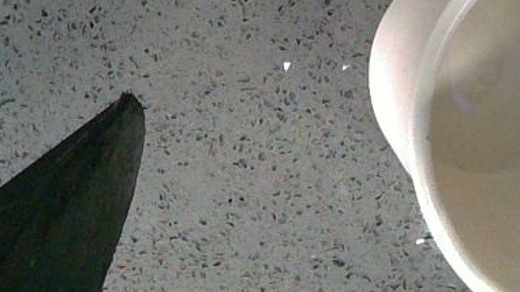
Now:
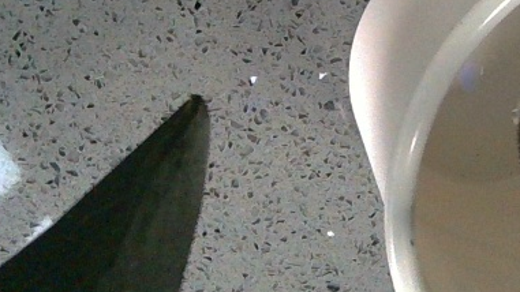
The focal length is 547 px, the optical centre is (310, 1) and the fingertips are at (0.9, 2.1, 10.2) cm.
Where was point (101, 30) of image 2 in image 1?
[164, 11]
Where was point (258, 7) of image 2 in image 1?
[297, 4]
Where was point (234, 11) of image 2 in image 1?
[276, 5]
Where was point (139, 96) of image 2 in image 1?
[189, 71]
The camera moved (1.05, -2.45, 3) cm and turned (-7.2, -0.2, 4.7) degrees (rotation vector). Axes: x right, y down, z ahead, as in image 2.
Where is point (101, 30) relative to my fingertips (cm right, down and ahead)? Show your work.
In image 1: (164, 11)
Lens distortion: small
Corrected for the turn = (164, 11) rotated by (7.2, 0.2, -4.7) degrees = (164, -46)
Parallax in y = -46 - 30 = -76 px
Pixels from centre = -46 - 1 = -47 px
Depth = (focal length * move down - pixels from centre * move ahead) / parallax = (547 * (-2.45) - (-47) * 3) / (-76) = (-1340.15 - (-141)) / (-76) = -1199.15 / (-76) = 15.8 cm
Right of the camera = (x - centre x) * depth / focal length = (101 - 310) * 15.8 / 547 = -6.0 cm
Down from the camera = (y - centre y) * depth / focal length = (30 - 1) * 15.8 / 547 = 0.8 cm
From the fingertips = (right, down, depth) - fingertips = (-6.0, 0.8, 15.8) - (0.9, 2.1, 10.2) = (-6.9, -1.3, 5.6) cm
Between the fingers? no
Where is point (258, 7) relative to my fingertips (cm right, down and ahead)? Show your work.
In image 1: (297, 4)
Lens distortion: small
Corrected for the turn = (297, 4) rotated by (7.2, 0.2, -4.7) degrees = (296, -64)
Parallax in y = -64 - 7 = -71 px
Pixels from centre = -64 - 1 = -65 px
Depth = (focal length * move down - pixels from centre * move ahead) / parallax = (547 * (-2.45) - (-65) * 3) / (-71) = (-1340.15 - (-195)) / (-71) = -1145.15 / (-71) = 16.1 cm
Right of the camera = (x - centre x) * depth / focal length = (258 - 310) * 16.1 / 547 = -1.5 cm
Down from the camera = (y - centre y) * depth / focal length = (7 - 1) * 16.1 / 547 = 0.2 cm
From the fingertips = (right, down, depth) - fingertips = (-1.5, 0.2, 16.1) - (0.9, 2.1, 10.2) = (-2.4, -1.9, 5.9) cm
Between the fingers? no
